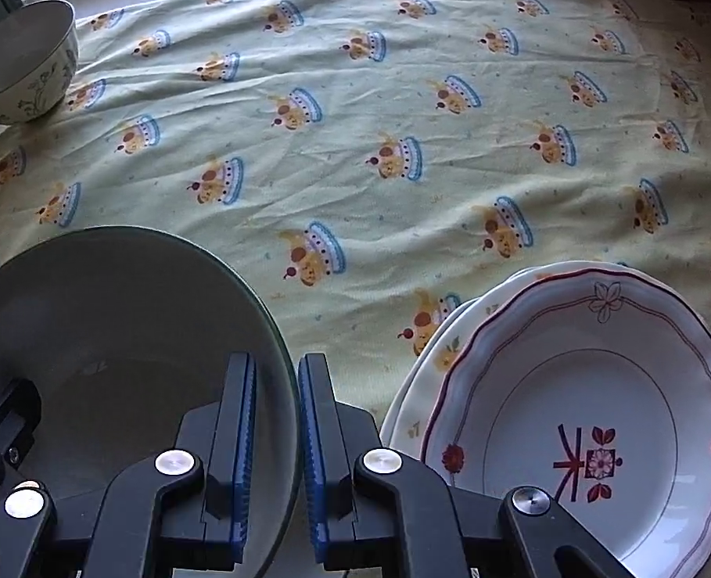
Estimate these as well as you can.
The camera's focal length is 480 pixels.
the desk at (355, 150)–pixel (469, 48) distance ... 6 inches.
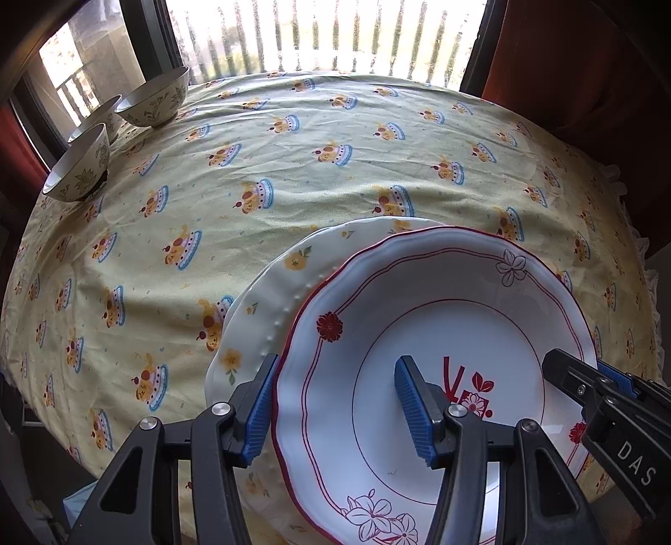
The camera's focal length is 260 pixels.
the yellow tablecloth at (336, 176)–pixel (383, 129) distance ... 4 inches.
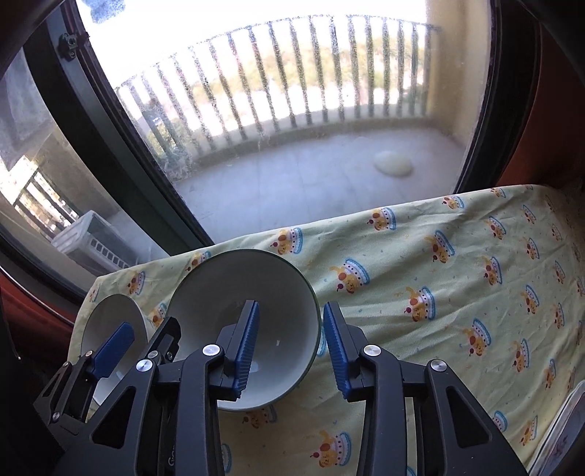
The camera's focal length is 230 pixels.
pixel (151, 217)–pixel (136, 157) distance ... 5 inches.
